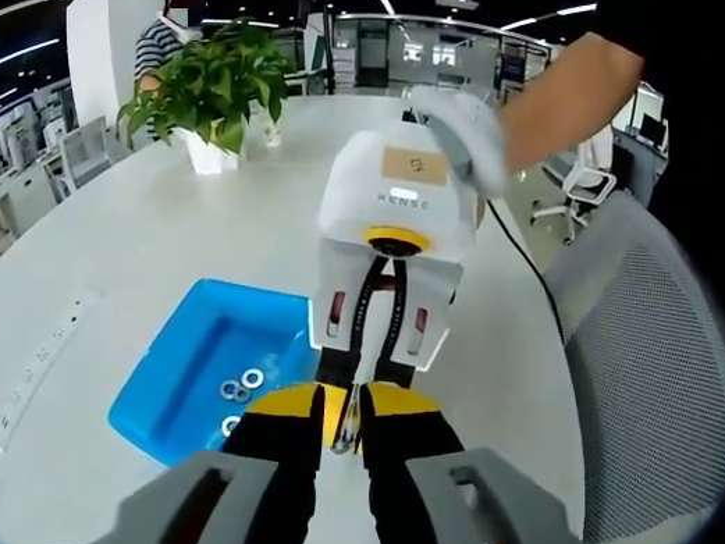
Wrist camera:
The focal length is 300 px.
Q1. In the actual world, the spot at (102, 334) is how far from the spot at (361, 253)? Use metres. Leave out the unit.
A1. 0.324

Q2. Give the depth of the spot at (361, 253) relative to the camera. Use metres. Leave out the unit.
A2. 0.168

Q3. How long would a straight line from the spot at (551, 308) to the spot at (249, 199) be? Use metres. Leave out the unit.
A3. 0.495

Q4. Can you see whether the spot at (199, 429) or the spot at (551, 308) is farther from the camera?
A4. spot at (551, 308)

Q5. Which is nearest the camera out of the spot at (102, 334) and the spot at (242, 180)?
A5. spot at (102, 334)

